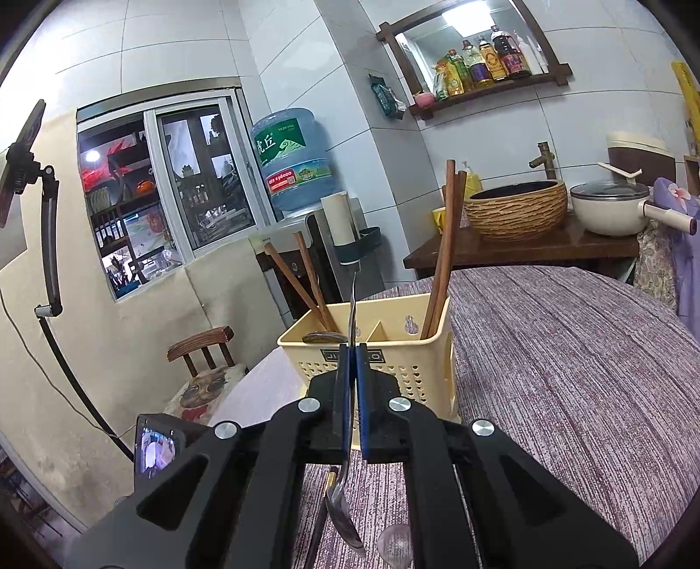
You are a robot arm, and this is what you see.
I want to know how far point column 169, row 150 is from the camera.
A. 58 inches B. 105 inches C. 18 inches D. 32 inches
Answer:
D
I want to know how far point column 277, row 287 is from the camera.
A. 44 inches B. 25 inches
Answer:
A
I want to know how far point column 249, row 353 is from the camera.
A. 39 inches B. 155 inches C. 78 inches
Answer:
A
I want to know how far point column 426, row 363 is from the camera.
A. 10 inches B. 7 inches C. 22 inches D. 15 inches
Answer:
B
